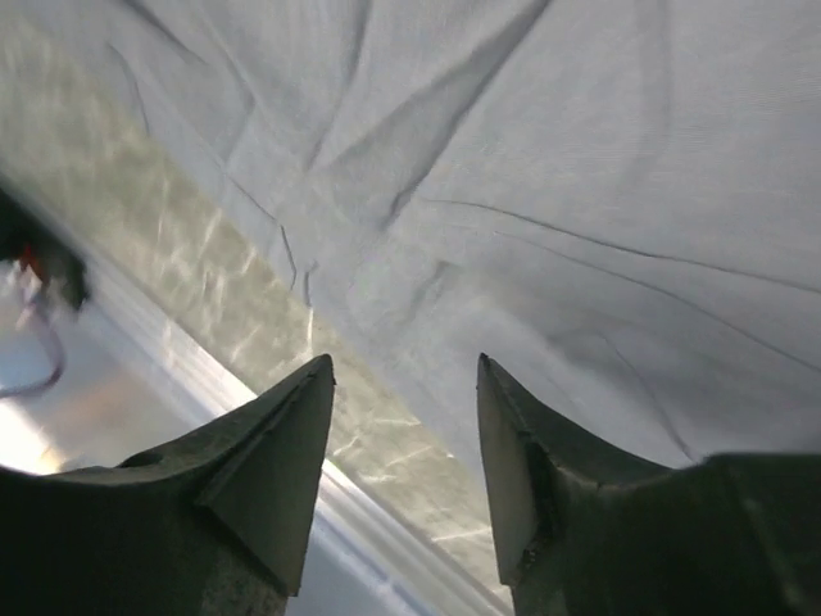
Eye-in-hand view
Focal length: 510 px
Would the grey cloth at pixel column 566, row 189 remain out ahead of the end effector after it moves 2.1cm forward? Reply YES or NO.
YES

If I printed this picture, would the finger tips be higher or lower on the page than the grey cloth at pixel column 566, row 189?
lower

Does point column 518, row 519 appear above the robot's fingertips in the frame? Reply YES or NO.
NO

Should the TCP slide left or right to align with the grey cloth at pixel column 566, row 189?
right

